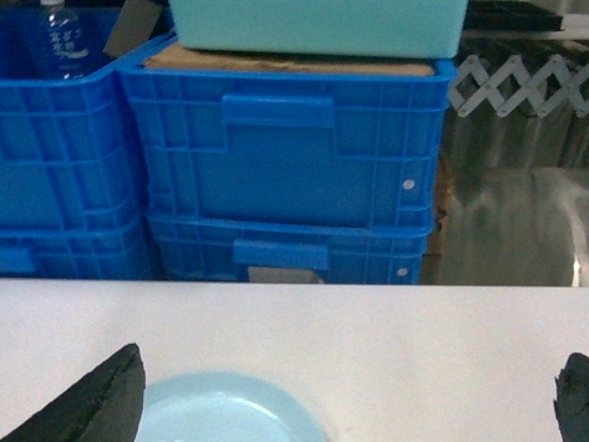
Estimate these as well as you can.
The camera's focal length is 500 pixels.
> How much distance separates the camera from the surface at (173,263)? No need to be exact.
about 23 inches
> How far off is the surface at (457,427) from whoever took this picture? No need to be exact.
about 14 inches
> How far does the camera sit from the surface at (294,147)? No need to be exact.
about 19 inches
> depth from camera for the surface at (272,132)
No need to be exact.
about 19 inches
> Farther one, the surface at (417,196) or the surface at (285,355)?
the surface at (417,196)
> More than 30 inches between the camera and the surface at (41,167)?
no
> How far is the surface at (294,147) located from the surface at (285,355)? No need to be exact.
about 8 inches
